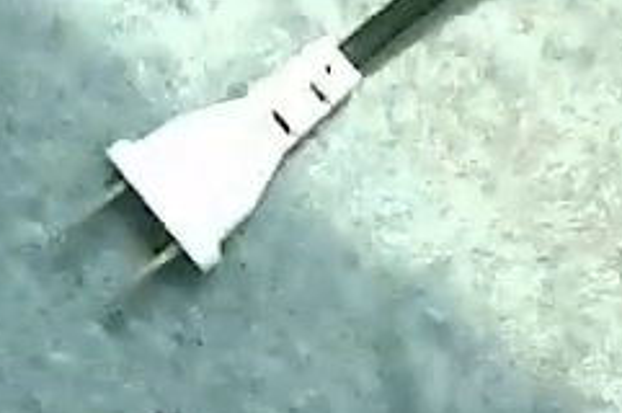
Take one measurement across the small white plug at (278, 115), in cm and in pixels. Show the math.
Physical span ≈ 4.0 cm
Endpoints: (154, 213), (347, 62)
Span in the image = √((347 - 154)² + (213 - 62)²) = 245 px
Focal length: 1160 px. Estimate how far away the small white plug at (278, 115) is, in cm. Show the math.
Distance from the camera = focal length × physical span / span in the image = 1160 × 4.0 / 245 = 18.9 cm
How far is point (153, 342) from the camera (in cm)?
18.7
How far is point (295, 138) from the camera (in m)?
0.186
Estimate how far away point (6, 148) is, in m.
0.185
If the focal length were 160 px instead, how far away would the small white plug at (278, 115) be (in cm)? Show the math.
Distance from the camera = focal length × physical span / span in the image = 160 × 4.0 / 245 = 2.6 cm
